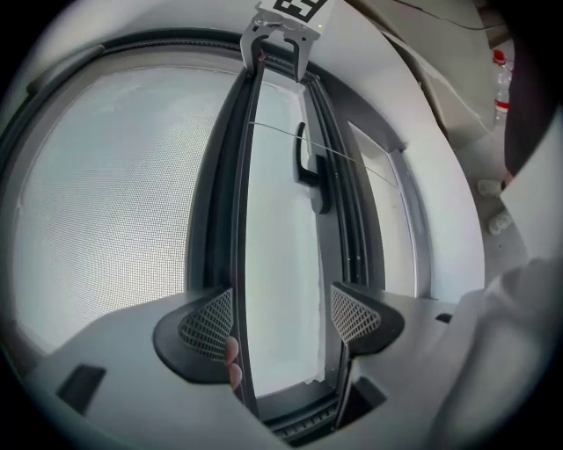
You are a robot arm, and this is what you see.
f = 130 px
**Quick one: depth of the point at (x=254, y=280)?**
About 16.6 cm from the camera.

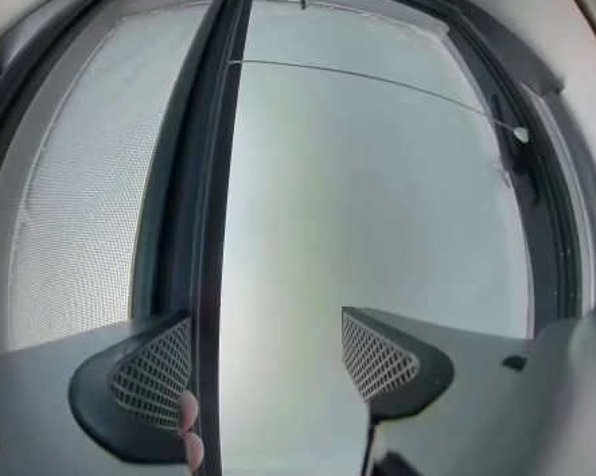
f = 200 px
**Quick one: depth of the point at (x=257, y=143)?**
About 18.5 cm from the camera.

